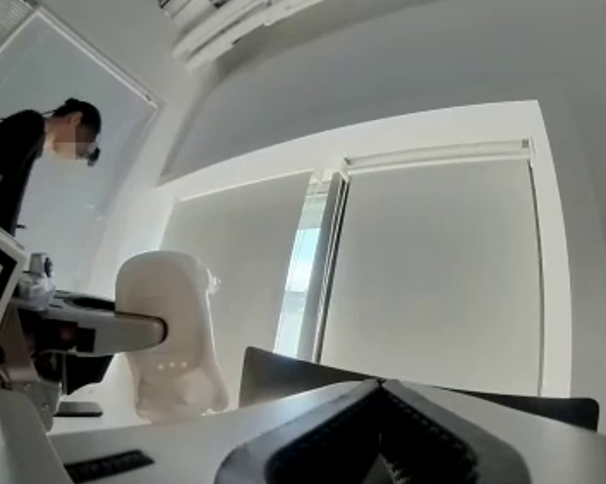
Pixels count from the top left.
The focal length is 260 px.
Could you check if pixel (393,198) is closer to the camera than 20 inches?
no
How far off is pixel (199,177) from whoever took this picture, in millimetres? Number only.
1515
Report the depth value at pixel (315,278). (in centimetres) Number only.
97.5
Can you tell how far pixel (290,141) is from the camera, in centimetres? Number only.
104.7
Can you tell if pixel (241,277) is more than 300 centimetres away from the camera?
no
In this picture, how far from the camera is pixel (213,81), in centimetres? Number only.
214.3
